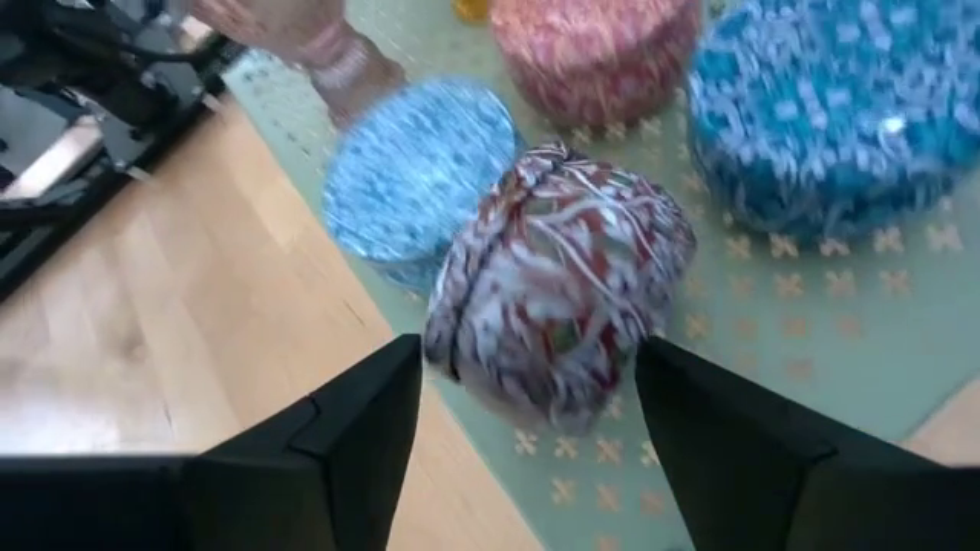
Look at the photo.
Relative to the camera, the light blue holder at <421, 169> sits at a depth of five inches.
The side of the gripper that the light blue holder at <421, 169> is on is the left.
